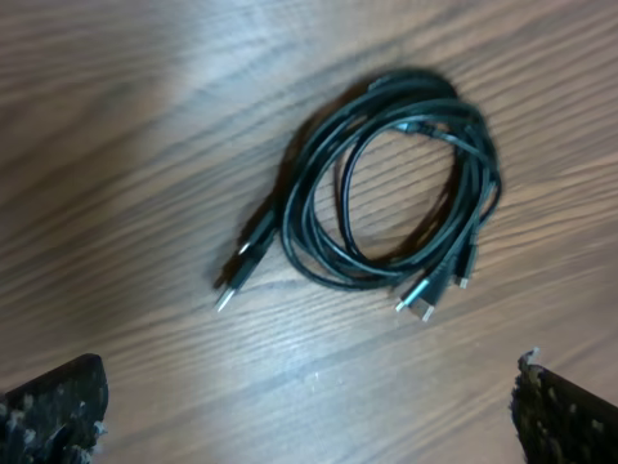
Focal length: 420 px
[request] Find the depth of point (x=107, y=279). Use centimeters. Number only.
[reply] 22.5
[request] depth from camera for point (x=491, y=199)
Use centimeters. Number only.
[reply] 27.5
[request] Depth of point (x=321, y=437) from the viewer in centimeters? Number only.
[reply] 30.6
